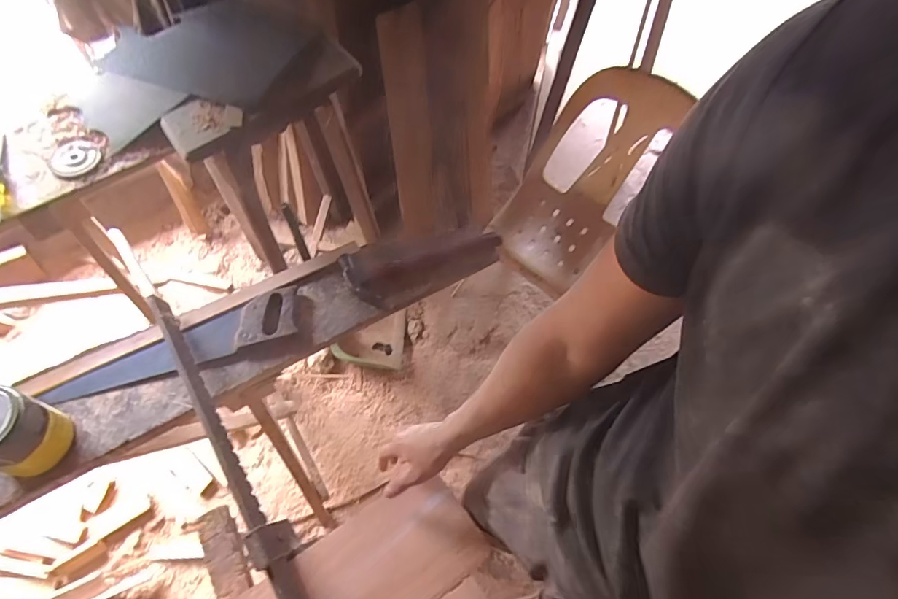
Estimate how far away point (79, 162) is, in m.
0.85
